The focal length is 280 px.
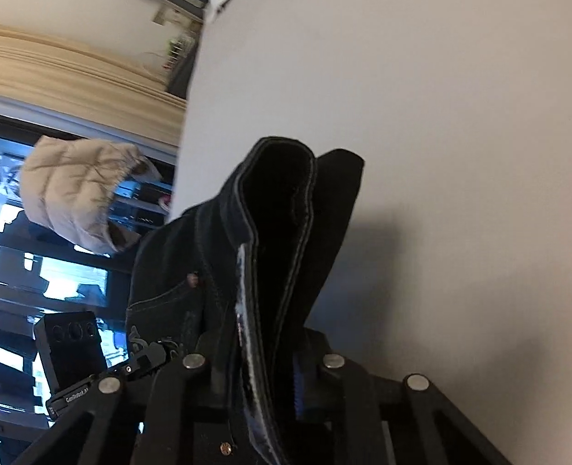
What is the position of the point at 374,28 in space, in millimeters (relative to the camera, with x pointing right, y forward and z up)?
(100, 233, 217)

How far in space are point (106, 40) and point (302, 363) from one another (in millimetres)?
2270

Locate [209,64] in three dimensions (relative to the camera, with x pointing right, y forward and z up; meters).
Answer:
(-0.216, 0.701, 0.499)

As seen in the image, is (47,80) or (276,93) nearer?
(276,93)

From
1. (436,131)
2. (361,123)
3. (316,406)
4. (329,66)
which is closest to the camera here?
(316,406)

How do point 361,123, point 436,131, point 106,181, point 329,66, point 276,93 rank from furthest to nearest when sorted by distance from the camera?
point 106,181 → point 276,93 → point 329,66 → point 361,123 → point 436,131

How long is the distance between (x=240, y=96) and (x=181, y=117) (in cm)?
138.7

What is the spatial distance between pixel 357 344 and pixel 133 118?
174.0 cm

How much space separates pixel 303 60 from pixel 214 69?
0.426m

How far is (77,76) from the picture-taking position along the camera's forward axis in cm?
117.0

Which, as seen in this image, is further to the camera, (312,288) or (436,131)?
(436,131)

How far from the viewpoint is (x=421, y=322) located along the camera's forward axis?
0.153 metres

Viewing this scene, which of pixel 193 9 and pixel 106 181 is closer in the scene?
pixel 106 181

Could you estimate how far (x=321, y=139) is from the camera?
0.264m

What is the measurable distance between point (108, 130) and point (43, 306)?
1.047m

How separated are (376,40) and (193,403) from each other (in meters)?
0.317

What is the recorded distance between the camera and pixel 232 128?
43.5 cm

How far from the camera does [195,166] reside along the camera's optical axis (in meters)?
0.530

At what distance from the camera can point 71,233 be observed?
97.1cm

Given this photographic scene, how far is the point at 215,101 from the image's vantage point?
540mm

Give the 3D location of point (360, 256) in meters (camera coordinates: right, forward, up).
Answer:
(0.055, 0.201, -0.017)

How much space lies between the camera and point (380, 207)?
0.648ft

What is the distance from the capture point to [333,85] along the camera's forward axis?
0.267 metres
